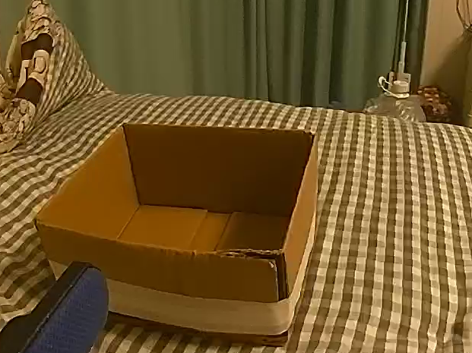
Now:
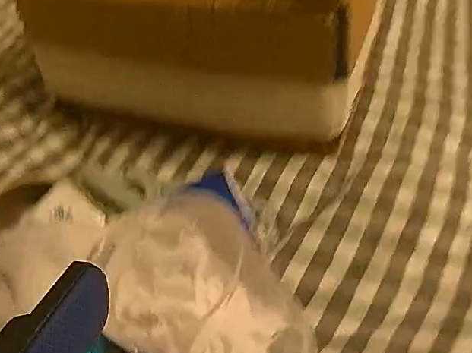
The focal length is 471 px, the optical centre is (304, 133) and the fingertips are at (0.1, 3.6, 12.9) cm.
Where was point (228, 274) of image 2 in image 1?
out of view
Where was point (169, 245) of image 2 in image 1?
out of view
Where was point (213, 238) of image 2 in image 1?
out of view
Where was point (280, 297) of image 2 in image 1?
out of view
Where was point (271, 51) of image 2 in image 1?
[234, 284]
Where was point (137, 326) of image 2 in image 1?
out of view
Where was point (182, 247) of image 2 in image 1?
out of view
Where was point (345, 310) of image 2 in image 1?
out of view
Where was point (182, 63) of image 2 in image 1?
[168, 289]
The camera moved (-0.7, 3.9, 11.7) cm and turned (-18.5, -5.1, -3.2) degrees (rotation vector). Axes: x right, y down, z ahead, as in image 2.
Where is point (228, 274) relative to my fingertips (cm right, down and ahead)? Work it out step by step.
Same point in image 1: out of view, so can't triangulate
Depth by eye: about 16.8 cm
Right of the camera: about -2.8 cm
Down from the camera: about 5.3 cm
From the fingertips = (right, down, depth) - fingertips = (-2.8, 5.3, 16.8) - (0.1, 3.6, 12.9) = (-2.9, 1.7, 3.9) cm
Between the fingers? no
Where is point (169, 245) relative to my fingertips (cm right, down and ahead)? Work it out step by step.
Same point in image 1: out of view, so can't triangulate
Depth by eye: about 16.7 cm
Right of the camera: about -5.0 cm
Down from the camera: about 4.2 cm
From the fingertips = (right, down, depth) - fingertips = (-5.0, 4.2, 16.7) - (0.1, 3.6, 12.9) = (-5.1, 0.6, 3.8) cm
Between the fingers? no
